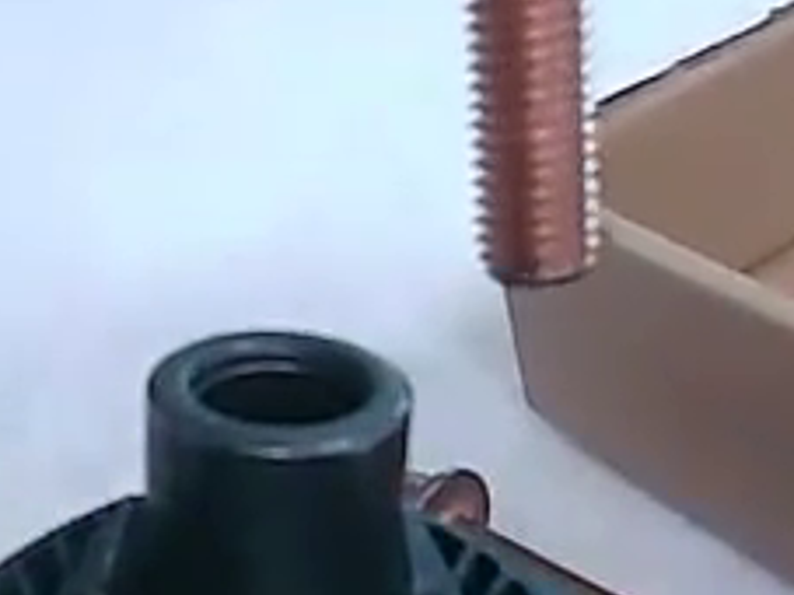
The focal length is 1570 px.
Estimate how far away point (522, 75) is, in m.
0.115
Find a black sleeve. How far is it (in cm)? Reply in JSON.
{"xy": [278, 544], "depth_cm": 10.9}
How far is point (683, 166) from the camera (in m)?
0.242
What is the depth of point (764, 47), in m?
0.244
